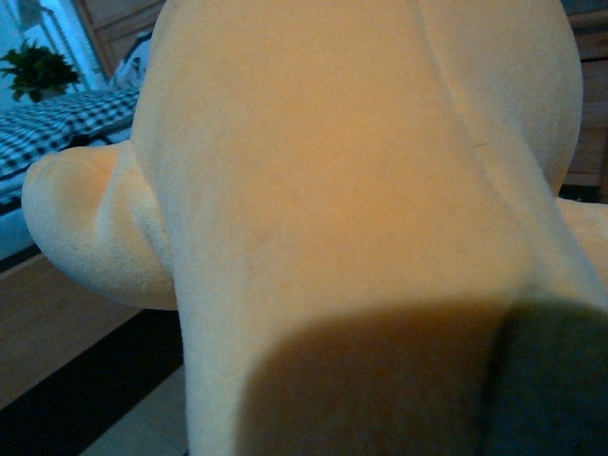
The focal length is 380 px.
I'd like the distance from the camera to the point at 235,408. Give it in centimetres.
6.9 cm.
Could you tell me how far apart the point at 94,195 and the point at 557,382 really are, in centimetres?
Roughly 11.3 cm.
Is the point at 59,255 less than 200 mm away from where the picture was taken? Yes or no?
Yes
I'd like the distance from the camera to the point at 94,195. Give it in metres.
0.101 m from the camera.
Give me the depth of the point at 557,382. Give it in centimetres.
It's roughly 6.5 cm from the lens.
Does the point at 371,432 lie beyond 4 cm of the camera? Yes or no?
Yes
